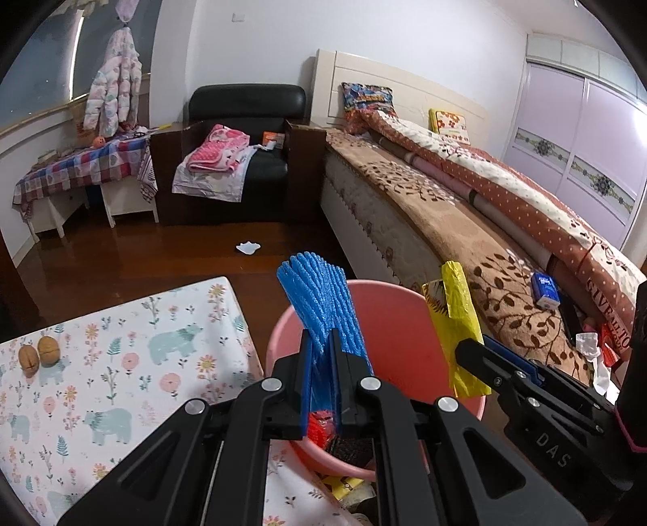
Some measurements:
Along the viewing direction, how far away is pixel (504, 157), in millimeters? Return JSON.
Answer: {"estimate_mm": 2073}
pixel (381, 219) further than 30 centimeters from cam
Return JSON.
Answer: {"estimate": true}
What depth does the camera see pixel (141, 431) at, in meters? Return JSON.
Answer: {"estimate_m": 0.151}
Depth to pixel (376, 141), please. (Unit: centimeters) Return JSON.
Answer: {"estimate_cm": 125.5}
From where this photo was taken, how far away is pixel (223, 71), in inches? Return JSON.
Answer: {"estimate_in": 49.3}
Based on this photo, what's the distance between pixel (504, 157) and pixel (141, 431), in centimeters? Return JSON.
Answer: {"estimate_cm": 334.1}
